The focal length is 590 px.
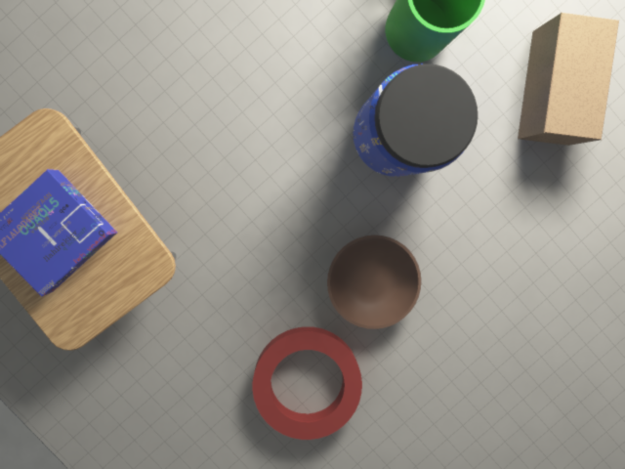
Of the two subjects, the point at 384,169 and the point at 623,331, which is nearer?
the point at 384,169

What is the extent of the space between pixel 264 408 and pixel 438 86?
0.36 meters

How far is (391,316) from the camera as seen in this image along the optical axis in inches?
23.60

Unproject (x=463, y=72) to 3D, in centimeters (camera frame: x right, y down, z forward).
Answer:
(15.6, -16.7, 60.6)

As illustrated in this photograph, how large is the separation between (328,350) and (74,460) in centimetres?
29.4

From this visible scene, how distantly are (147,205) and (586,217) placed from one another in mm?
461

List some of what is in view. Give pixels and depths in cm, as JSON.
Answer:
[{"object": "box", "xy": [51, 232], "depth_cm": 51.3}, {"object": "jar", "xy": [416, 121], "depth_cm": 46.2}, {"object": "bowl", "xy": [374, 281], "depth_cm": 61.4}]

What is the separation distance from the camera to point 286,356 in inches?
23.43

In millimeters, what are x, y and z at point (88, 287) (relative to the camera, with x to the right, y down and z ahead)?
(-208, 50, 545)

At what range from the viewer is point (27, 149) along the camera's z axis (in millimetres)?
534

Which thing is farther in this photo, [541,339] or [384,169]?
[541,339]

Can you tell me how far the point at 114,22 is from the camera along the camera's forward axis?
1.929 ft

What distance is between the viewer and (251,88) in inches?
23.55

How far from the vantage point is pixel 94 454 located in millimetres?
619

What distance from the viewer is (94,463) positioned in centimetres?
62.0

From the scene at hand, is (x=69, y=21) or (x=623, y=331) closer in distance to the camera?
(x=69, y=21)

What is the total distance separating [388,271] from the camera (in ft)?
2.01

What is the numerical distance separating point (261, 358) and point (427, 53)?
342mm
